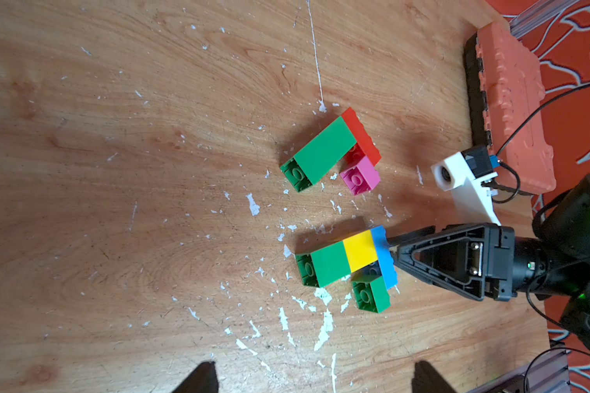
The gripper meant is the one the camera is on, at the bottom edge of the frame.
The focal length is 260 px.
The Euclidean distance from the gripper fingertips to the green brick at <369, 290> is 18.9 centimetres.
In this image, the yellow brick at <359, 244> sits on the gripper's right.
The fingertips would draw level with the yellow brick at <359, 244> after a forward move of 16.3 centimetres.
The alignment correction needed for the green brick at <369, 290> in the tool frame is 5.9 centimetres to the right and 9.2 centimetres down.
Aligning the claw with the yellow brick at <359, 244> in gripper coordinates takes 4.6 centimetres to the right and 4.4 centimetres down.
